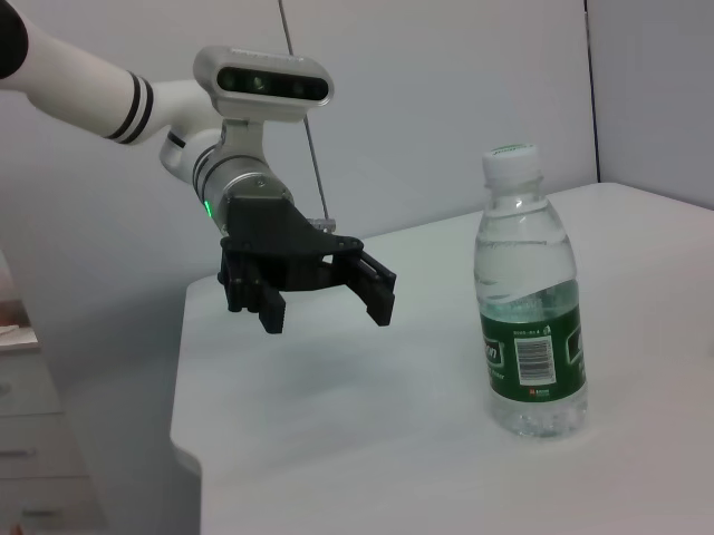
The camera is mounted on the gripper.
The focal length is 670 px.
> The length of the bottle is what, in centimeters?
around 17.6cm
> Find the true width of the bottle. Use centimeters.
around 5.9cm
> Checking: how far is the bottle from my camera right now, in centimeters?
around 39.6cm
